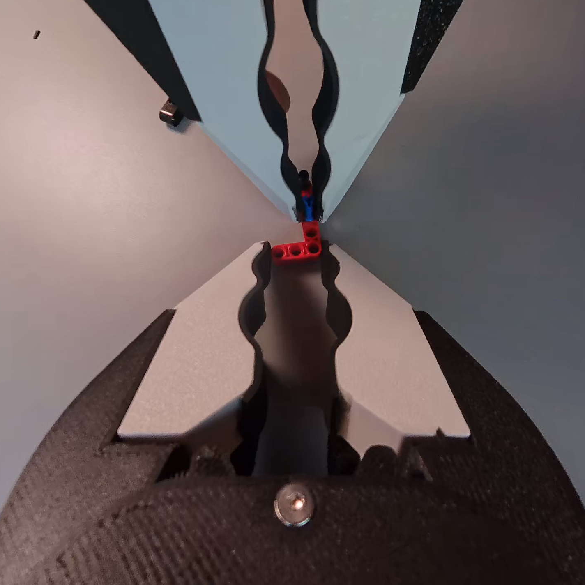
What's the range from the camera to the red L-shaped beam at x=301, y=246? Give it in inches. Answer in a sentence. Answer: The red L-shaped beam at x=301, y=246 has a depth from the camera of 5.8in.
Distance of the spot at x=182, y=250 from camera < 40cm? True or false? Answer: true
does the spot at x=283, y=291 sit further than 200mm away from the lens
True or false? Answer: false
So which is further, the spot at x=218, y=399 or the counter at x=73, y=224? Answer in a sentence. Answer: Of the spot at x=218, y=399 and the counter at x=73, y=224, the more remote from the camera is the counter at x=73, y=224.
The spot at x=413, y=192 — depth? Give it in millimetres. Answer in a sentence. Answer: From the lens, the spot at x=413, y=192 is about 160mm away.
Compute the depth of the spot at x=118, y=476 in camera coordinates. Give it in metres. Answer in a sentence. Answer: The distance from the camera to the spot at x=118, y=476 is 0.059m.
